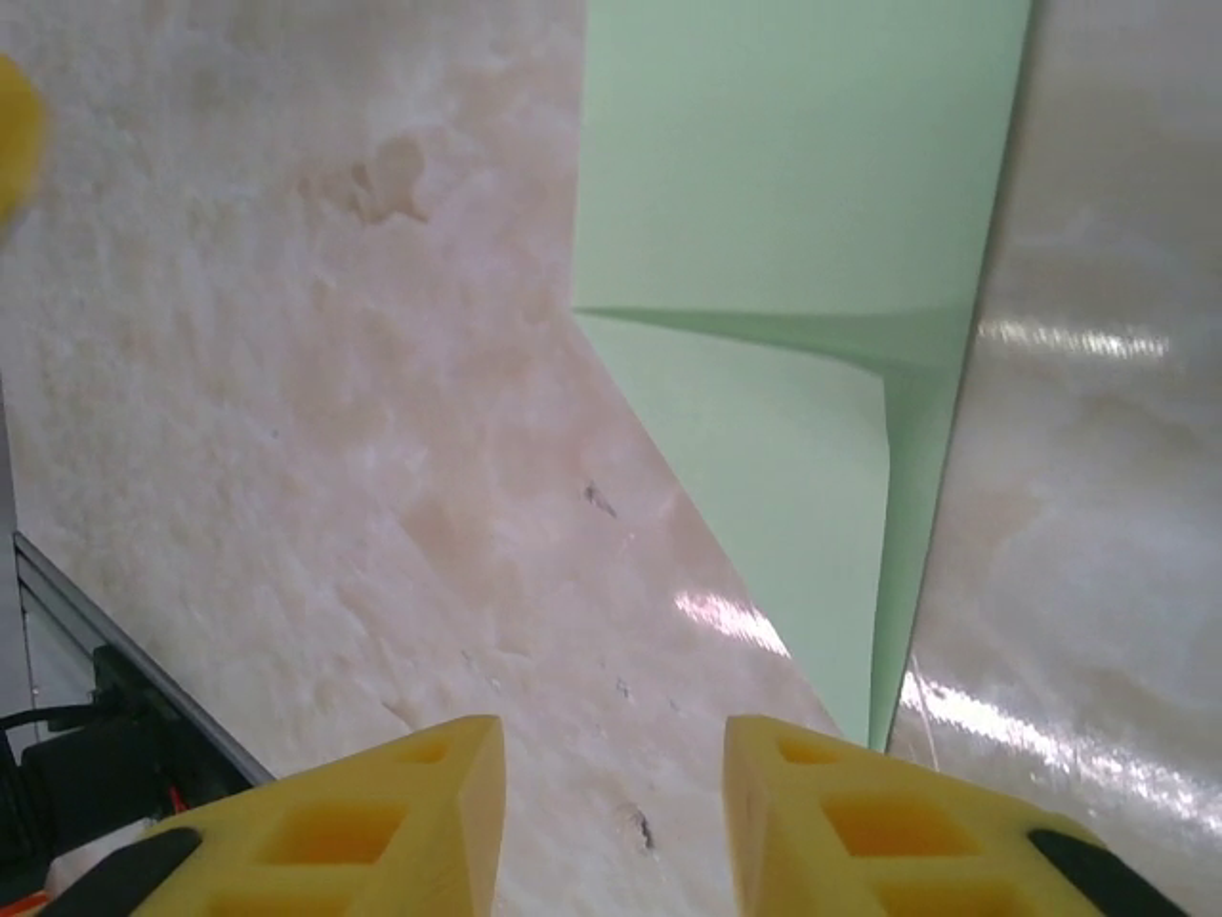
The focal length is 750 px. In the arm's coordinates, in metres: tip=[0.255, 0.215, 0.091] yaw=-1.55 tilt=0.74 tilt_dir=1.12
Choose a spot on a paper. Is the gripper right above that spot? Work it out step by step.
Paper: pixel (791, 157)
Where the gripper would land: (869, 588)
Error right in the image: about -0.019 m
Error up in the image: about 0.090 m
Image right, in the arm's axes = (cos(yaw), sin(yaw)) = (cos(-1.55), sin(-1.55)) = (0.021, -1.000)
Image up, in the arm's axes = (-sin(yaw), cos(yaw)) = (1.000, 0.021)
Move = error right * image right + error up * image up = -0.019 * (0.021, -1.000) + 0.090 * (1.000, 0.021) = (0.090, 0.021) m
Target = tip + move = (0.255, 0.215) + (0.090, 0.021) = (0.345, 0.236) m
Distance to move = sqrt(0.090^2 + 0.021^2) = 0.092 m
Lined up (within 0.02 m)? 0.092 >= 0.02, so no
